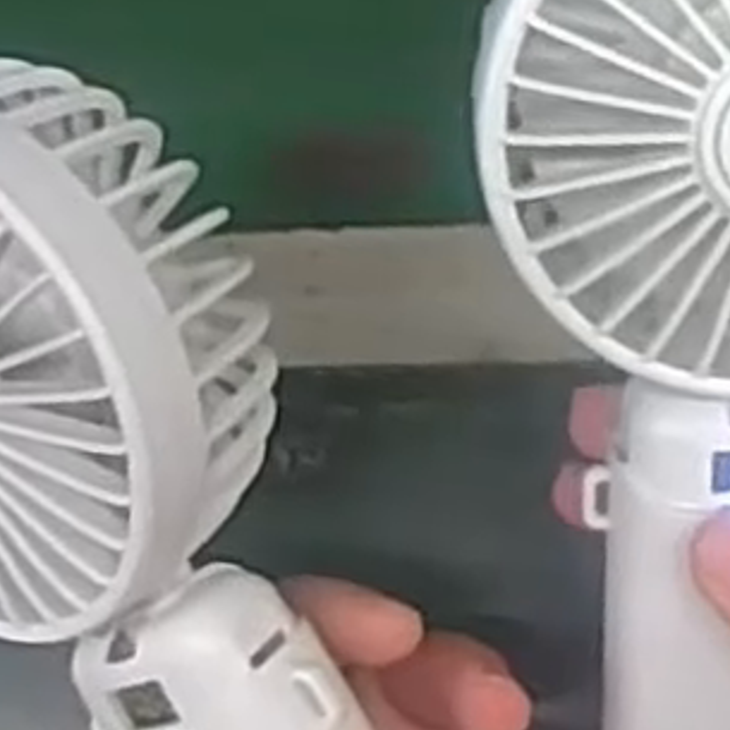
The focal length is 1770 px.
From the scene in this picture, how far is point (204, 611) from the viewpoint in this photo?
0.904 ft

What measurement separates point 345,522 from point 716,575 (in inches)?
4.29

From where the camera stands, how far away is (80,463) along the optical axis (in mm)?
262

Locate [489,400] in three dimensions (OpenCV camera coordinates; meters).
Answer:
(0.027, 0.008, 0.377)

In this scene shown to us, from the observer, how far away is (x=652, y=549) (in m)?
0.295

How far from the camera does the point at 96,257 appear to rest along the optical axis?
0.803ft

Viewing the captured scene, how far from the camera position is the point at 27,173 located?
245 mm

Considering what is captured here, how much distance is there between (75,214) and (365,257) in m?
0.150

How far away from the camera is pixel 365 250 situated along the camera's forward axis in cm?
39.0

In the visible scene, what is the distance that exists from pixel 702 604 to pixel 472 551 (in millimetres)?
95

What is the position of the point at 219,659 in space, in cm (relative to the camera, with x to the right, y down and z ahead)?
(-2.3, 4.6, 27.5)

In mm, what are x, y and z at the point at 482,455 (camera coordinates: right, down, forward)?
(25, 19, 378)

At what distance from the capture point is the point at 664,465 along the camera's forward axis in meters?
0.291

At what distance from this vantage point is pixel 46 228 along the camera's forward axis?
0.791 feet

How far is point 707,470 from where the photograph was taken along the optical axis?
0.949 feet
